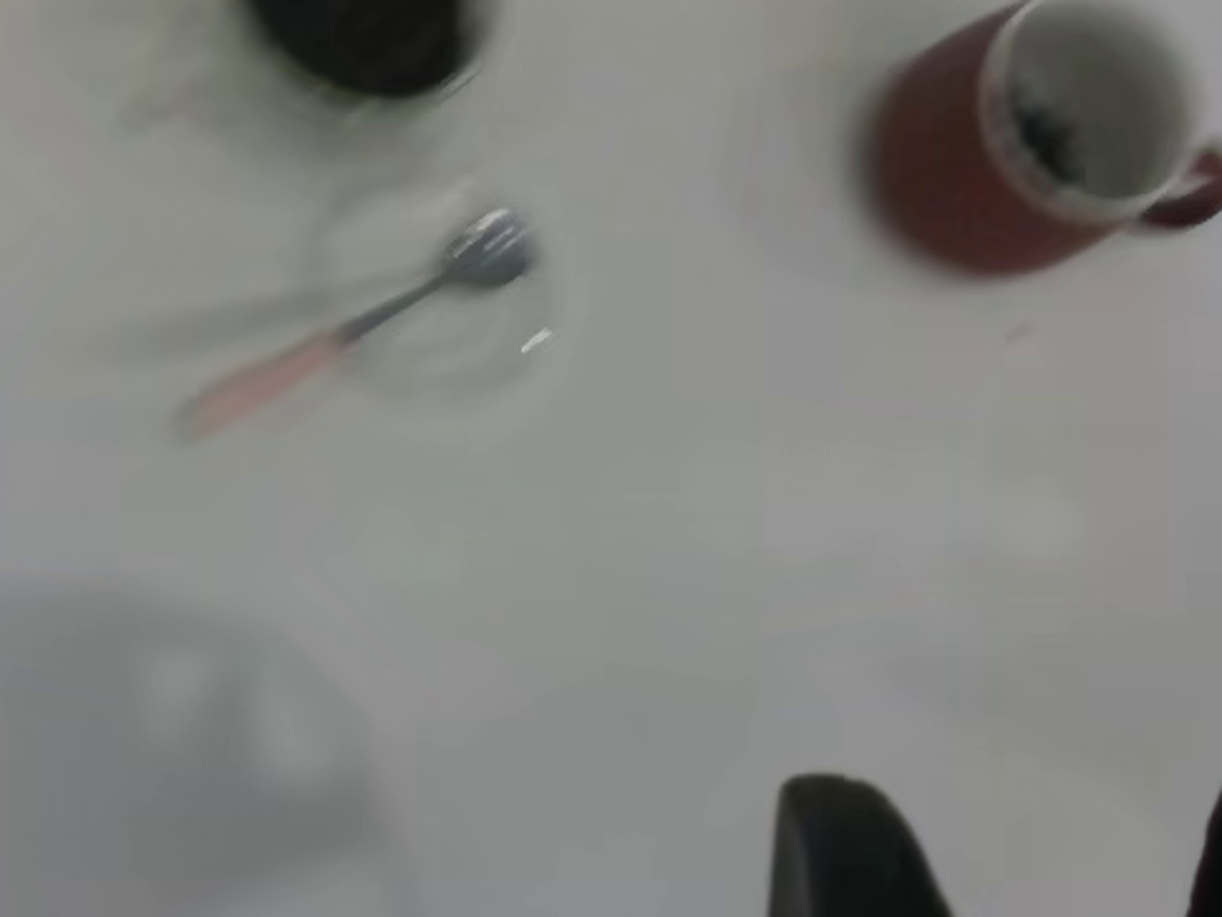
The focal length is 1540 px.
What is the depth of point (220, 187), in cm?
54.4
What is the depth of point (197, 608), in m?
0.53
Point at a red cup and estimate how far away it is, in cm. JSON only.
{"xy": [1009, 137], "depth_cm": 50.9}
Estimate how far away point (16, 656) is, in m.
0.52
